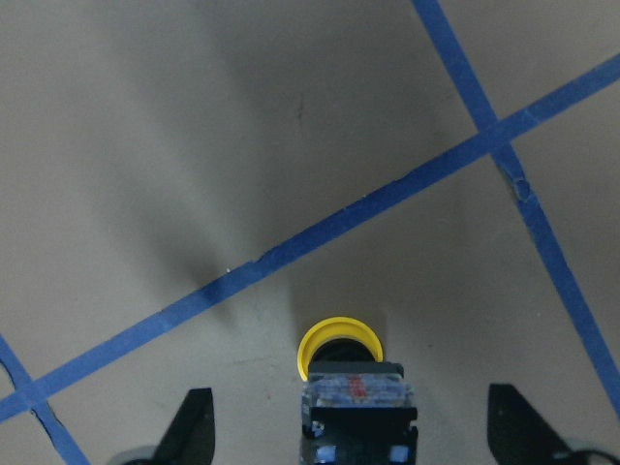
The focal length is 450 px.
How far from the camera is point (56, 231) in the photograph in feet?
0.645

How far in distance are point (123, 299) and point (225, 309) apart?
0.149 ft

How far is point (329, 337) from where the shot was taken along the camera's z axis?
0.199 metres

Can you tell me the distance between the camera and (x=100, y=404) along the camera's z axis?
207mm

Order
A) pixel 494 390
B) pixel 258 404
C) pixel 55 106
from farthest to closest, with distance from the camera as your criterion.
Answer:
pixel 258 404
pixel 55 106
pixel 494 390

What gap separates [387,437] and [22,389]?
17.1 centimetres

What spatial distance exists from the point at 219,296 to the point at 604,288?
17.8 cm

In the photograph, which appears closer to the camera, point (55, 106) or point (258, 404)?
point (55, 106)

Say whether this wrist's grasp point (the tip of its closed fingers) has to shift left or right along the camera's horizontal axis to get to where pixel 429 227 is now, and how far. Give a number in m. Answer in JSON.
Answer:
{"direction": "right", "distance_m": 0.040}

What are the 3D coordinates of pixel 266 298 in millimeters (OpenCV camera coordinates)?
(-21, 29, 204)

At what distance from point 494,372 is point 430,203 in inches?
3.41

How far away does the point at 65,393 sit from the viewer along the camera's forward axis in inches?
8.12

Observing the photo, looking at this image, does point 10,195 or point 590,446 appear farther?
point 590,446

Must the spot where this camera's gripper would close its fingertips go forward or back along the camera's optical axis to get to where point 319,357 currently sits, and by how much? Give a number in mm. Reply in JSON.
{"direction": "forward", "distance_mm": 29}

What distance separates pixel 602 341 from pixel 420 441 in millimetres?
98

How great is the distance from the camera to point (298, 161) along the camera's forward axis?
0.644 ft

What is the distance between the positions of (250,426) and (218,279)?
7.2cm

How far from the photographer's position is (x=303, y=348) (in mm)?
204

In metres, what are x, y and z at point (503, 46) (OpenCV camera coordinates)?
(0.082, -0.081, 0.193)

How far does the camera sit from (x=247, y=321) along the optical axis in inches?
8.07

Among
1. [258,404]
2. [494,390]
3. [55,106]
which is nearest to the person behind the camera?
[494,390]

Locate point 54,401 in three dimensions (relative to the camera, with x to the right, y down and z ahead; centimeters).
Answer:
(-11.9, 7.7, 20.7)

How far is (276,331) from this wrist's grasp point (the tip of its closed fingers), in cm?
5.6

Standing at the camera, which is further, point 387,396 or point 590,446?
point 590,446

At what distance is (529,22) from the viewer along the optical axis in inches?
7.58

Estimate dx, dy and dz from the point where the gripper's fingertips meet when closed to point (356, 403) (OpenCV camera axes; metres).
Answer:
(0.001, -0.006, -0.023)

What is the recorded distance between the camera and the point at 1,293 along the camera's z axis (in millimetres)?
199
